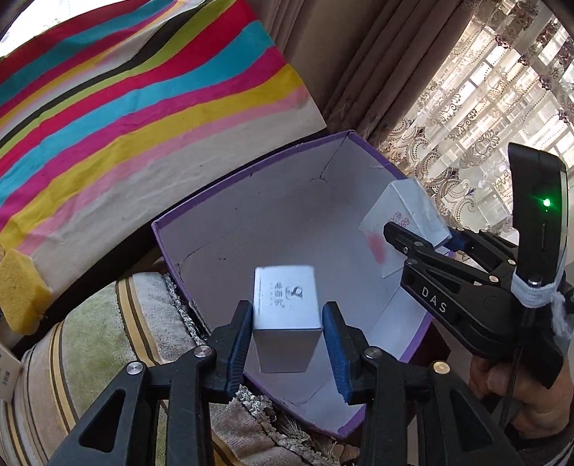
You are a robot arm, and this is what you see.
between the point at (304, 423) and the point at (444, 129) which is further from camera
the point at (444, 129)
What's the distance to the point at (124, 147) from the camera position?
7.9 inches
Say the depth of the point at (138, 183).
7.4 inches
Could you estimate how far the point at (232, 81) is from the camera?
12.1 inches
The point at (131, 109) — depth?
9.1 inches
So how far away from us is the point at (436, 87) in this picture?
26.3 inches
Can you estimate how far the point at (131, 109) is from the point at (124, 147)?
3.2 inches
